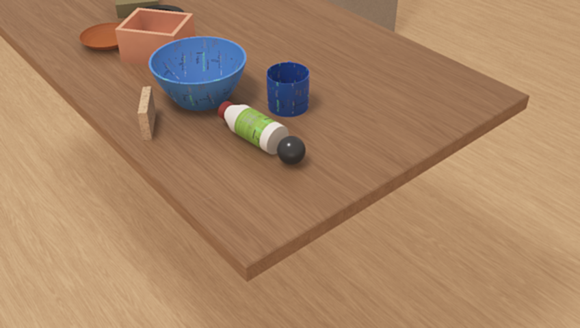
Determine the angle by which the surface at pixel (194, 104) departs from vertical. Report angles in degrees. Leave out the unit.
30
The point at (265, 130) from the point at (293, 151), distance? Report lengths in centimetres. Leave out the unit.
5.8
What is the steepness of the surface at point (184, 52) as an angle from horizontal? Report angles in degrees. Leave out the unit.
69
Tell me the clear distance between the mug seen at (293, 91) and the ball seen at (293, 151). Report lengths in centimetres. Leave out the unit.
9.5
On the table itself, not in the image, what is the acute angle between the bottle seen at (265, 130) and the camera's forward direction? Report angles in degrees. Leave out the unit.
46
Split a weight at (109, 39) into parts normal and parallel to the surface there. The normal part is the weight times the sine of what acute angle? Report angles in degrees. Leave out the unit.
90
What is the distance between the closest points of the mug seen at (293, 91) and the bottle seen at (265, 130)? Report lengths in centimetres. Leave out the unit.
4.5
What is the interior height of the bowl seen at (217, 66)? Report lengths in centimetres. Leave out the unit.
7.0
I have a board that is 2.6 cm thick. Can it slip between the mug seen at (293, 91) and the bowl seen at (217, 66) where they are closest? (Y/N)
Y
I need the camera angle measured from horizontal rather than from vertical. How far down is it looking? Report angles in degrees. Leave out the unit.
39
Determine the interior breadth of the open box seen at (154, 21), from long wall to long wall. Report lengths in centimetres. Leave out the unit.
8.0
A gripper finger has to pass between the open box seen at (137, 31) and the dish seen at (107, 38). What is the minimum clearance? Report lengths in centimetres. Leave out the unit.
0.8
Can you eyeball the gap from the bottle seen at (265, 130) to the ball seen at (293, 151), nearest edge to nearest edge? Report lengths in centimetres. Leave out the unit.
0.9
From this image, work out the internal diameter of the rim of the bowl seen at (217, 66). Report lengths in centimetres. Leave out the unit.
15.3
